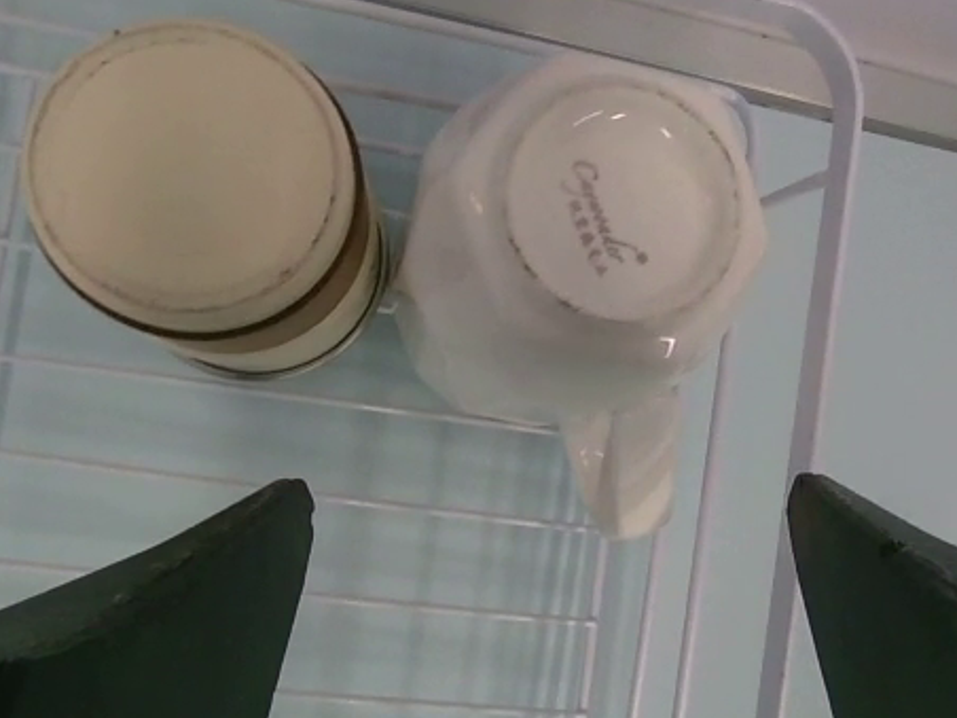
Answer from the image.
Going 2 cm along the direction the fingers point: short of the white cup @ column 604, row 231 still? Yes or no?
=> Yes
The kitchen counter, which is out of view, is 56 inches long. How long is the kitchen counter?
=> 56 inches
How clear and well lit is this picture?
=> It is a bit soft and dimly lit, with a few bright glints on the shiny surfaces.
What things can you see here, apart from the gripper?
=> Two upside-down cups and a white wire rack
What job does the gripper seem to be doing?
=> It seems to be placing or picking up drinkware on a rack, though the exact step isn't clear.
